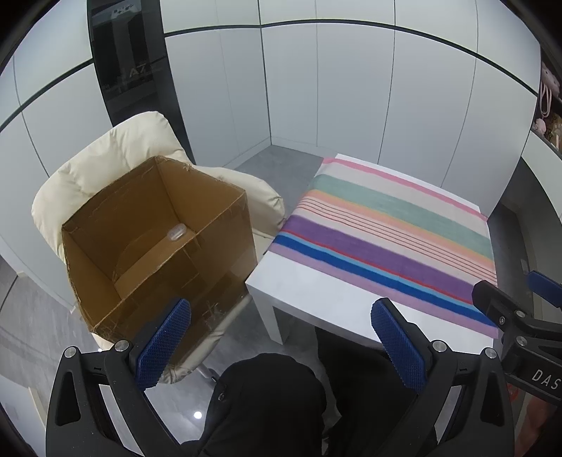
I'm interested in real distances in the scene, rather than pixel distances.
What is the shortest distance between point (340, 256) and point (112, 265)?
541 millimetres

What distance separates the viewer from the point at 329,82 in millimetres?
1128

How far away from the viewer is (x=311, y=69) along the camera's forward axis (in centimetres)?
112.7

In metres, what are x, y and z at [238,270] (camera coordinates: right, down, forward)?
(-0.072, 0.071, 0.360)

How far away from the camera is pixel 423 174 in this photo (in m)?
1.157

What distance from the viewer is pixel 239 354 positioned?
0.695m

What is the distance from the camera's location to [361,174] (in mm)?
610

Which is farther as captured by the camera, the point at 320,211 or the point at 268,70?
the point at 268,70

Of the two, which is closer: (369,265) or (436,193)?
(369,265)

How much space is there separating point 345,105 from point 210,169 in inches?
42.73

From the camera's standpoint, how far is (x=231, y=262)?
330 mm

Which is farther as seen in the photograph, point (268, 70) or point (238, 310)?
point (268, 70)

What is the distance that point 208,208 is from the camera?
1.307 ft

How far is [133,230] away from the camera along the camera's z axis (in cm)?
44.5

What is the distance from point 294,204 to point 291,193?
103 mm

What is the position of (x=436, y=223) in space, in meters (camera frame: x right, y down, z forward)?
(0.406, -0.017, 0.462)

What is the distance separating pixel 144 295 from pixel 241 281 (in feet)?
0.675
